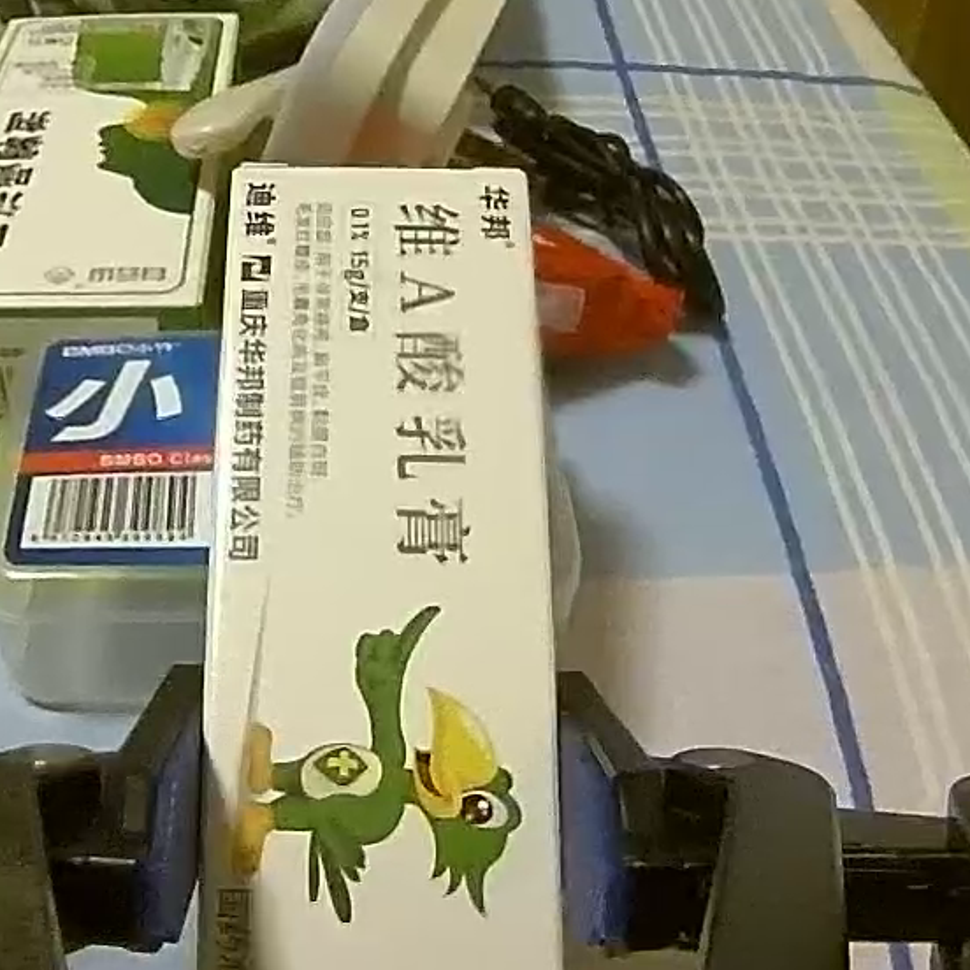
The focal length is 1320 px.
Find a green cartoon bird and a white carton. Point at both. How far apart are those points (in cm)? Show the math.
Green cartoon bird: pixel (345, 793), depth ≈ 12.3 cm
White carton: pixel (383, 904), depth ≈ 11.7 cm
Gap in the image plane ≈ 1.0 cm
Depth gap = 12.3 − 11.7 = 0.6 cm
Straight-line distance = √(gap in the image plane² + depth gap²) = √(1.0² + 0.6²) = 1.2 cm
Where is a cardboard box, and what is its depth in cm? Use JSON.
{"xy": [62, 222], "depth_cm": 24.1}
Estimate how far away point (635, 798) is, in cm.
9.8
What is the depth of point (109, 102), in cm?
27.4
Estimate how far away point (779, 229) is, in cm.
29.8
